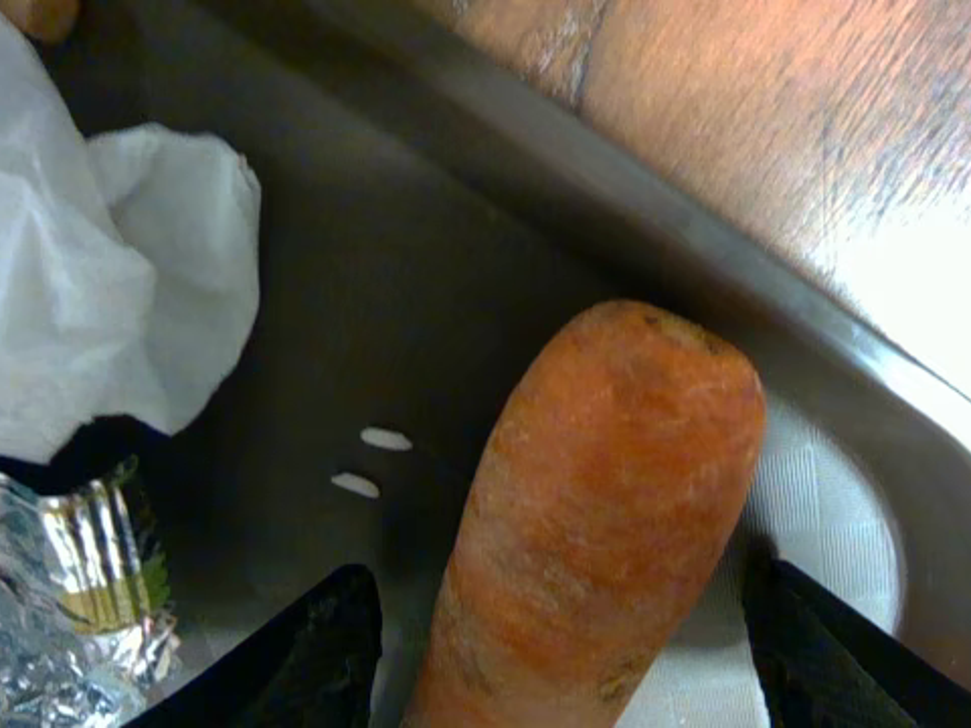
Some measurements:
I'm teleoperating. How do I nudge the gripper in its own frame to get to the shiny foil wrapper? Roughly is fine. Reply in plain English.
9 cm left, 1 cm down and 0 cm forward to get there.

